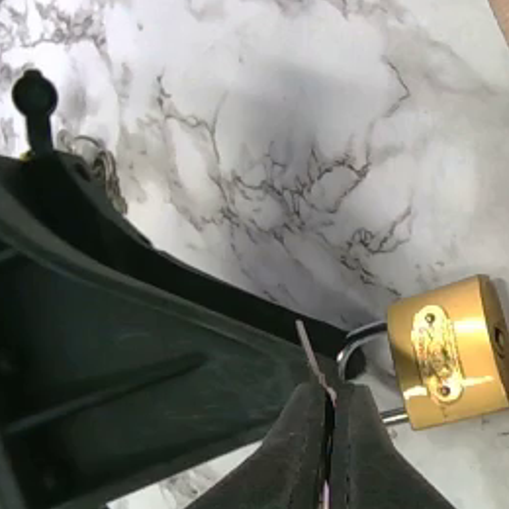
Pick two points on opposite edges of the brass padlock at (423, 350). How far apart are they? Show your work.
Actual size ≈ 3.5 cm
Opposite edges: (407, 300), (447, 421)
Size in the image = √((447 - 407)² + (421 - 300)²) = 127 px
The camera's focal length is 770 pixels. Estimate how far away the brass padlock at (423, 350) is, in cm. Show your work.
Distance from the camera = focal length · actual size / size in the image = 770 · 3.5 / 127 = 21.2 cm
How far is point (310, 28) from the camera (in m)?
0.265
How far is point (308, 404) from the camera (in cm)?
13.2
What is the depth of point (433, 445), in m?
0.230
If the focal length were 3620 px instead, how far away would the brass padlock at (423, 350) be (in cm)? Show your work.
Distance from the camera = focal length · actual size / size in the image = 3620 · 3.5 / 127 = 99.8 cm
